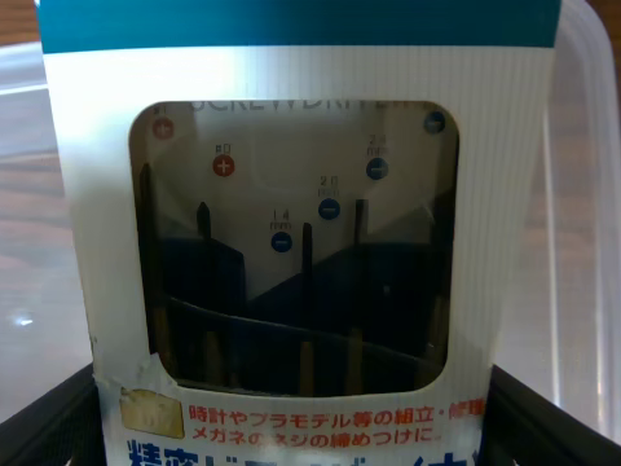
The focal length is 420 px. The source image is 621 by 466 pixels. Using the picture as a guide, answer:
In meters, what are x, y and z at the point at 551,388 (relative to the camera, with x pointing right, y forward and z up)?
(0.109, 0.195, -0.071)

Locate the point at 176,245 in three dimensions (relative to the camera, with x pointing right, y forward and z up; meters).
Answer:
(-0.021, 0.066, -0.002)

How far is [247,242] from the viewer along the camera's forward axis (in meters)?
0.066

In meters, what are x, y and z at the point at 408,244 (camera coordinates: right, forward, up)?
(0.015, 0.065, -0.002)

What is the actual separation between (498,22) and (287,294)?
0.155 ft

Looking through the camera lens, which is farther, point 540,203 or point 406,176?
point 540,203

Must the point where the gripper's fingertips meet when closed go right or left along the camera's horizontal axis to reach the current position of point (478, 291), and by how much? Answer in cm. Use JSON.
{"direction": "right", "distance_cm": 3.1}

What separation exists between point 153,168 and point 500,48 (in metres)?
0.051

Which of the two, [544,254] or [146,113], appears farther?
[544,254]

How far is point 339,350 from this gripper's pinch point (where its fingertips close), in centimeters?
3.4

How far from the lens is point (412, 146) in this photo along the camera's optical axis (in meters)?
0.061

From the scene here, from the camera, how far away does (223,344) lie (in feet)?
0.221

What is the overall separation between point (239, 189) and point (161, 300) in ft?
0.072

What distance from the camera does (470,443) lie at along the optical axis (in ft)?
0.243

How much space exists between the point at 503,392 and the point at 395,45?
2.29 inches

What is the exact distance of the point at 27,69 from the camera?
188mm

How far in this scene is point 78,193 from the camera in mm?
61

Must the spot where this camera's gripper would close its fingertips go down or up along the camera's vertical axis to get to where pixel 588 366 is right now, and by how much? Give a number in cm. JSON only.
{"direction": "down", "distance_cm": 2.5}

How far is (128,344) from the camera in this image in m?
0.066

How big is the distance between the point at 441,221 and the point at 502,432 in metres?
0.036

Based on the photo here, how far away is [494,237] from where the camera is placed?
0.062 metres

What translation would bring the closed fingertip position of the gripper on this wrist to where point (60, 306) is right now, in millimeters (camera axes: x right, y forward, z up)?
(-120, 108, -2)

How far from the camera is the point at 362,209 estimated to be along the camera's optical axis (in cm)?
6.5

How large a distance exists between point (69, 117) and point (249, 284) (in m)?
0.036
